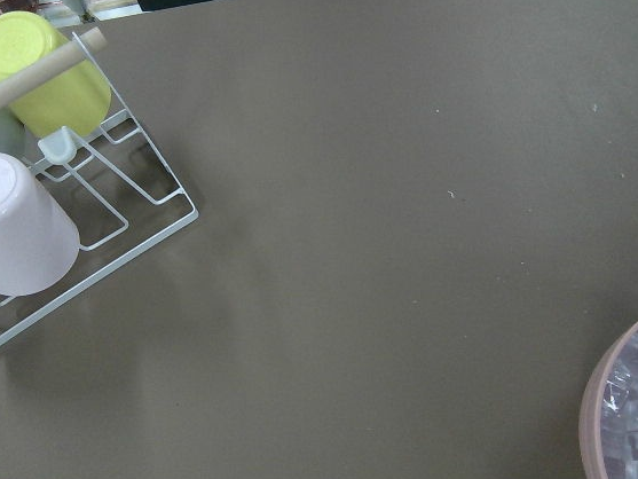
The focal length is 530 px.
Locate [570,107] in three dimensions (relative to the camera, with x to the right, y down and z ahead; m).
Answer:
(0.237, -0.125, 0.509)

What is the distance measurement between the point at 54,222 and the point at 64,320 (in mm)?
129

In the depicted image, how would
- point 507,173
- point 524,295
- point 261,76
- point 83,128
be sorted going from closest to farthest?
point 83,128, point 524,295, point 507,173, point 261,76

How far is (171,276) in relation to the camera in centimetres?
46.3

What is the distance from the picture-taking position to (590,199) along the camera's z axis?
480 mm

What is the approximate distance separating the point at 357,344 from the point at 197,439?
0.149 meters

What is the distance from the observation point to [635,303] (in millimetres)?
451

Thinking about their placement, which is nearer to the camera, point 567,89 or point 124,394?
point 124,394

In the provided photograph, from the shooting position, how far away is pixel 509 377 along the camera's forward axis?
0.433 meters

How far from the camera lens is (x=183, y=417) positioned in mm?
426

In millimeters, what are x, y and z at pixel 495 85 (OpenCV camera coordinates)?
(170, -148, 518)

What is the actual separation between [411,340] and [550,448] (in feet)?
0.428

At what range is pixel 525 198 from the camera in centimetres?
48.1

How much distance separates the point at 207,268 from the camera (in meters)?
0.465

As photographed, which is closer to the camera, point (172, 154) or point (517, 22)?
point (172, 154)

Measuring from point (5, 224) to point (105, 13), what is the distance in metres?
0.443

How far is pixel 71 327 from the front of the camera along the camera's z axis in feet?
1.477

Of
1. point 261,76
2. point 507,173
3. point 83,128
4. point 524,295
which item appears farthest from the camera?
point 261,76

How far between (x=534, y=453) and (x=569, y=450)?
27 mm

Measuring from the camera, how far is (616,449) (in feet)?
1.142

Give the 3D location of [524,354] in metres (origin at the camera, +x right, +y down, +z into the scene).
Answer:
(0.166, 0.094, 0.439)

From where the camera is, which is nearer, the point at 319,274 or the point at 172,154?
the point at 319,274

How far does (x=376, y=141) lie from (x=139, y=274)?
24.7 cm
